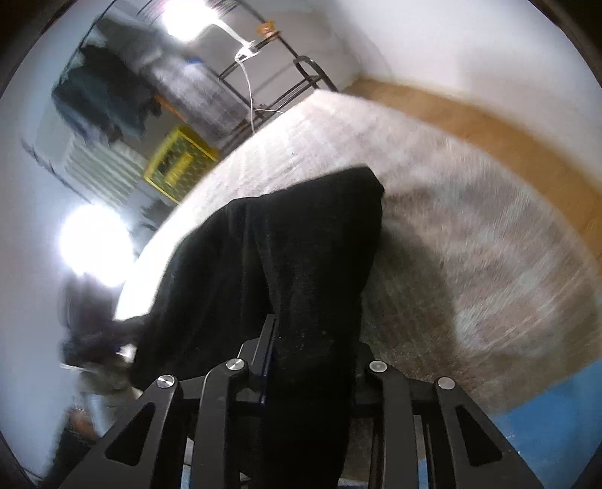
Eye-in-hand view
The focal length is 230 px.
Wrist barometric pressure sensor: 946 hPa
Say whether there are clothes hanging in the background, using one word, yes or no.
Yes
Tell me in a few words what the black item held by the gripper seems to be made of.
Soft fabric
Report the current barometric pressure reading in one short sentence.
The barometric pressure reading is 946 hPa.
how far away is the point at (331, 420) from the camera in this shot
[centimeters] A rough figure will do.
about 7 centimetres
Which is nearer in depth, the yellow crate at pixel (177, 166) or the point at (314, 326)?
the point at (314, 326)
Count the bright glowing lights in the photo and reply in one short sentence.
There are two bright glowing lights.
